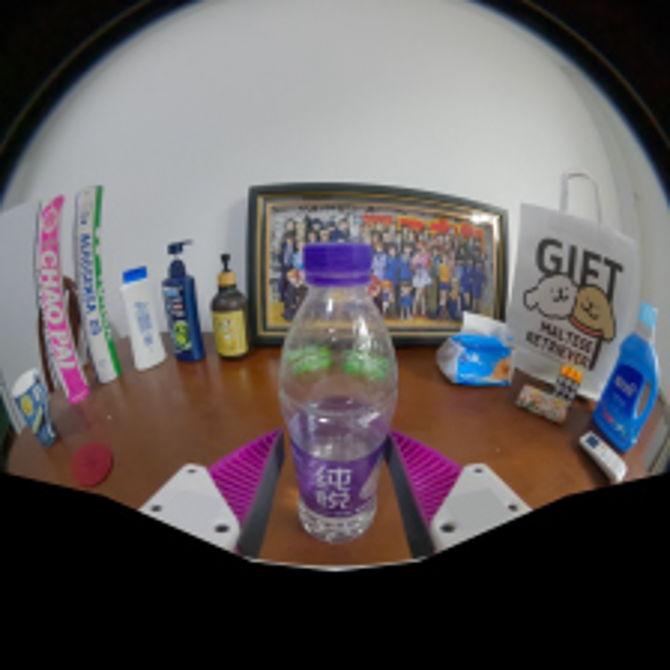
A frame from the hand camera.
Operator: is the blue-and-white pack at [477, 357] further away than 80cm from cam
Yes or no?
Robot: No.
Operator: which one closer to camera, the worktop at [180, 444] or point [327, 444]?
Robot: point [327, 444]
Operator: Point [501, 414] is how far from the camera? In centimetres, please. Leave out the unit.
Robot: 33.6
